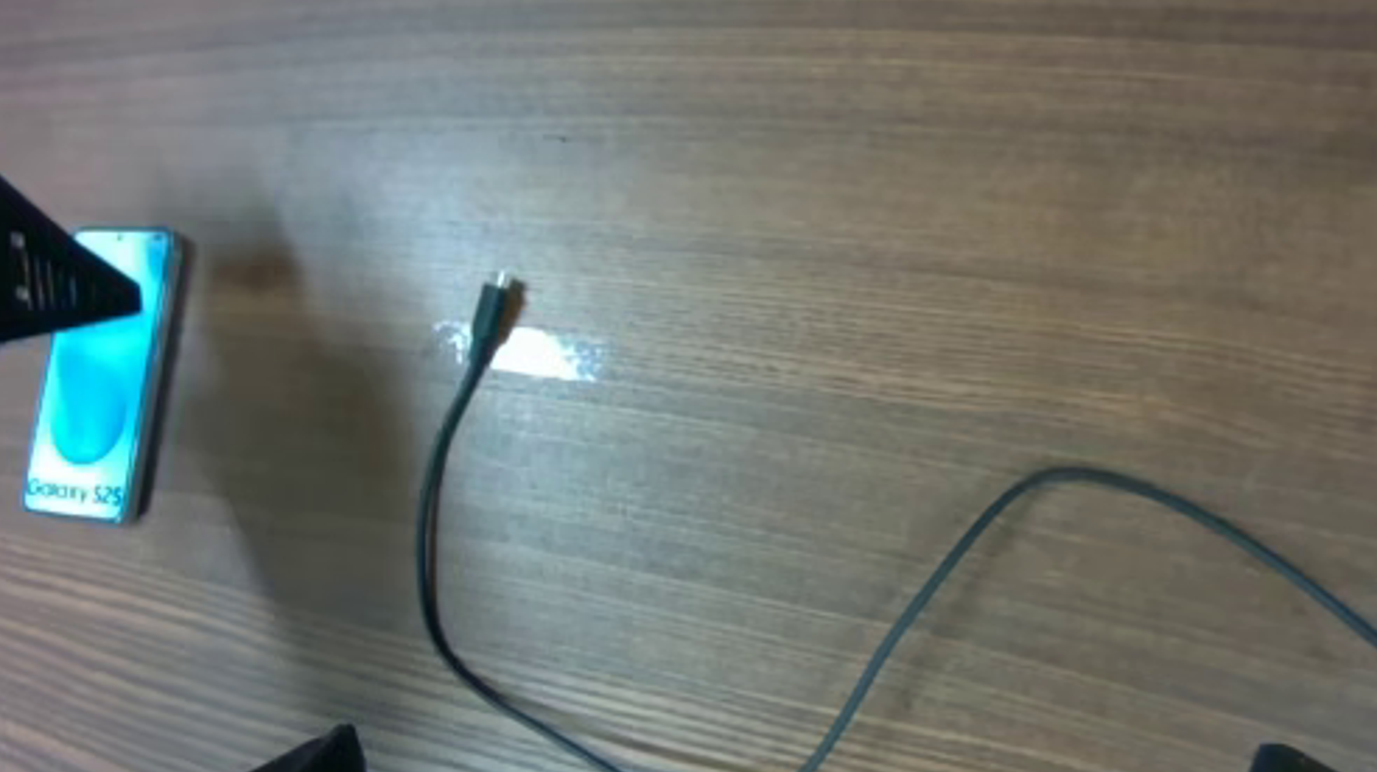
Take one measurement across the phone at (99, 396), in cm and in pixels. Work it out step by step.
True size ≈ 14.3 cm
Endpoints: (81, 519), (125, 231)
Apparent size = sqrt((125 - 81)^2 + (519 - 231)^2) = 291 px
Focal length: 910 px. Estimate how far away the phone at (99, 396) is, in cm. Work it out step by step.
Distance = focal length * true size / apparent size = 910 * 14.3 / 291 = 44.7 cm
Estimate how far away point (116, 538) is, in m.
0.435
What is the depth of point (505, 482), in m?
0.385
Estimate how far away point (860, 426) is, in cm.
35.1
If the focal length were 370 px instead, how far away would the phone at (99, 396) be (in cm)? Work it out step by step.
Distance = focal length * true size / apparent size = 370 * 14.3 / 291 = 18.2 cm
